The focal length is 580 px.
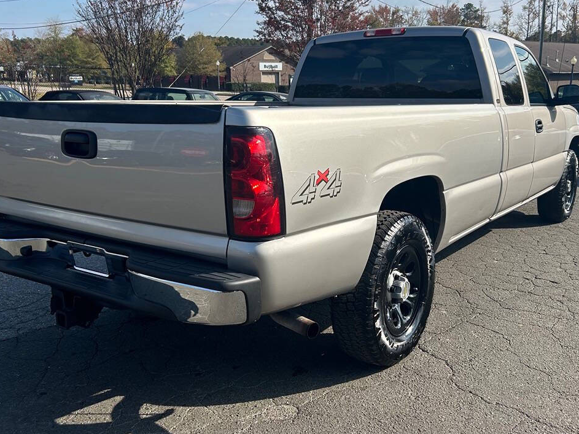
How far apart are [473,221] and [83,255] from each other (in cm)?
288

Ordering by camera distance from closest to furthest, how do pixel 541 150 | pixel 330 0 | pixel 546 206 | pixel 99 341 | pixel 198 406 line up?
pixel 198 406, pixel 99 341, pixel 541 150, pixel 546 206, pixel 330 0

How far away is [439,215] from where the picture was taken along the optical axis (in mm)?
3932

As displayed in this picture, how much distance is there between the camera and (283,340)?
155 inches

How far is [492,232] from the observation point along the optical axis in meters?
6.56

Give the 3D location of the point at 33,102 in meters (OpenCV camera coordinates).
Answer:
(-1.38, -0.62, 3.16)

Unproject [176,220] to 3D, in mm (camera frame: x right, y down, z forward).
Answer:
(-533, 16, 2762)

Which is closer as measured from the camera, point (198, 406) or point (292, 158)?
point (292, 158)

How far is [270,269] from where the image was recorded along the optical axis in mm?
2566

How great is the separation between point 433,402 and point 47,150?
2.49m

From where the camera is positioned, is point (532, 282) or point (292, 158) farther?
point (532, 282)

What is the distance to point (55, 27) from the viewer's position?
194 feet

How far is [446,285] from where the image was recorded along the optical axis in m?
4.85

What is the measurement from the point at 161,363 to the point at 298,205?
1581 millimetres

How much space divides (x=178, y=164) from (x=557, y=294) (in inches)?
135

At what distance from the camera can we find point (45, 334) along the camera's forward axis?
4.03 metres

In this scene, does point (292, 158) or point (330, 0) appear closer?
point (292, 158)

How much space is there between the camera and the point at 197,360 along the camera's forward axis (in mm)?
3647

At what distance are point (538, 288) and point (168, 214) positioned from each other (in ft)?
11.1

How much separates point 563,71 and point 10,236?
2294 inches

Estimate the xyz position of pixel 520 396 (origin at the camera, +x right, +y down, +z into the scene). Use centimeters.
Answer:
(126, 97, 314)

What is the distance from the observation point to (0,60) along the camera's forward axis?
4100 cm

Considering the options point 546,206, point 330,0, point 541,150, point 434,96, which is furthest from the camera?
point 330,0
